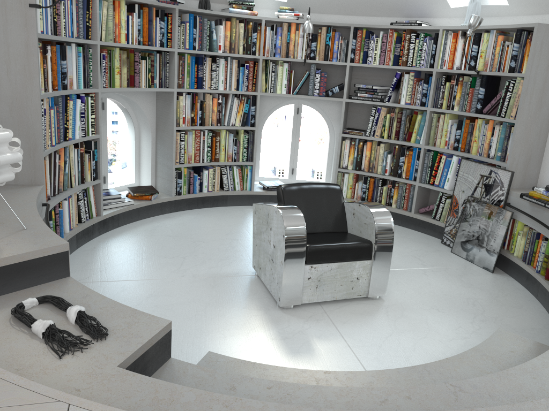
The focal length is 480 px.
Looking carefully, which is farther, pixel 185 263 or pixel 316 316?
pixel 185 263

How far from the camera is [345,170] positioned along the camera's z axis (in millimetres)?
5316

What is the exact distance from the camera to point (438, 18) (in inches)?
192

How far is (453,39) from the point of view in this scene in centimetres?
449

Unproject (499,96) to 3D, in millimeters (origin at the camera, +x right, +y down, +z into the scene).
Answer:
(1989, -837, 4192)

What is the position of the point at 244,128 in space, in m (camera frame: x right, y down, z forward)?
(-0.33, -0.69, 5.19)

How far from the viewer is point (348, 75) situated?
5101 mm

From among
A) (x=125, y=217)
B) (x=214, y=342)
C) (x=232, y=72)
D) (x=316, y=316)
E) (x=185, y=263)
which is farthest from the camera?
(x=232, y=72)

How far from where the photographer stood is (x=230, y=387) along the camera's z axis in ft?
6.08

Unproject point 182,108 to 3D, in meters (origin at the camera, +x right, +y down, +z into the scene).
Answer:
(-0.93, -0.84, 4.80)

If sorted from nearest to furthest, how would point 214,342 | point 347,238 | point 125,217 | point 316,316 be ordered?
point 214,342, point 316,316, point 347,238, point 125,217

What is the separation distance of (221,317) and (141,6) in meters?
2.92

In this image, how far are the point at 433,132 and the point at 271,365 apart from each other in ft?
10.9

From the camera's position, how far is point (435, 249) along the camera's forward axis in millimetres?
4521

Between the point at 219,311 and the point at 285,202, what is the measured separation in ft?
3.08

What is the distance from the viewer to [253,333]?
287 centimetres

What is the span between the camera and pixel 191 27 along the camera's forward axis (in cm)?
467

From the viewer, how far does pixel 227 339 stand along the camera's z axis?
9.16 ft

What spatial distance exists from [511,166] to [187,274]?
2852 millimetres

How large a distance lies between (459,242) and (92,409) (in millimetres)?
3859

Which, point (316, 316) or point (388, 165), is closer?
point (316, 316)

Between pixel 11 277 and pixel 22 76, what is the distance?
147 cm

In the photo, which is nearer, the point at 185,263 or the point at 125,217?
the point at 185,263
